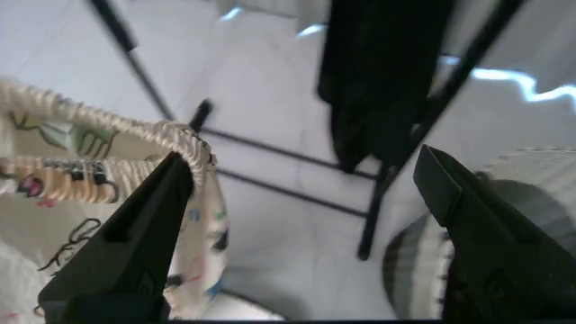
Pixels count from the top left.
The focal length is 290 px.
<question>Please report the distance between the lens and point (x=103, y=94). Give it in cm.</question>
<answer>Approx. 124.1 cm.</answer>
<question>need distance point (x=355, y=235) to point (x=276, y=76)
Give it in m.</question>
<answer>Approx. 0.738 m.</answer>
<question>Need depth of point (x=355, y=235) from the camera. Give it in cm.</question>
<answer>Approx. 94.1 cm.</answer>
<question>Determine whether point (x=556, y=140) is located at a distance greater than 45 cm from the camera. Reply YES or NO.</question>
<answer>YES.</answer>
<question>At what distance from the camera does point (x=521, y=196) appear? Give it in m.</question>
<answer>Approx. 0.705 m.</answer>
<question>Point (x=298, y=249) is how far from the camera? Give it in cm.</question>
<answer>Approx. 93.1 cm.</answer>
